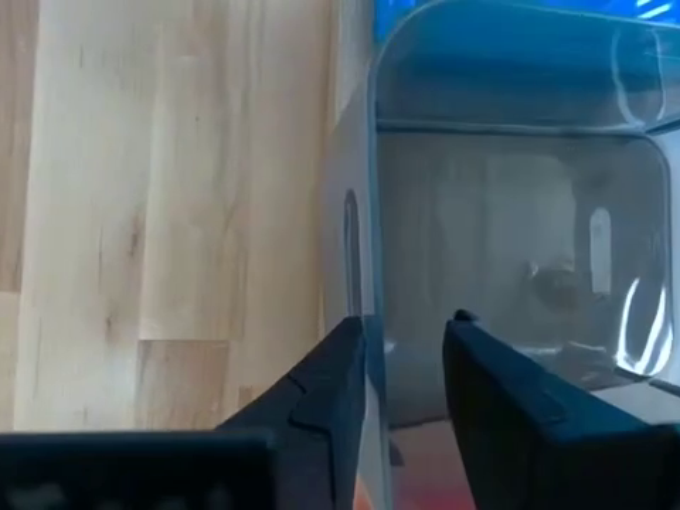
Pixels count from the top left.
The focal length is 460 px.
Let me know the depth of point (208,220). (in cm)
Seen from the camera, point (208,220) lies at a depth of 21 centimetres.
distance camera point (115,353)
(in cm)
The range from the camera to point (115,353) is 20 centimetres.
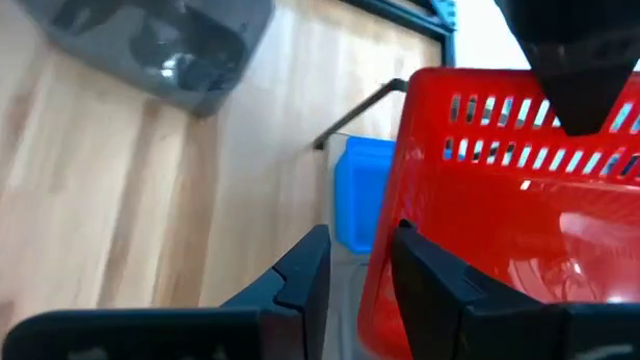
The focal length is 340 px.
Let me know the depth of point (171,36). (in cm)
Seen from the camera, point (171,36) lies at a depth of 38 centimetres.
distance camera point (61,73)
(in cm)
The range from the camera to point (61,73) is 33 centimetres.
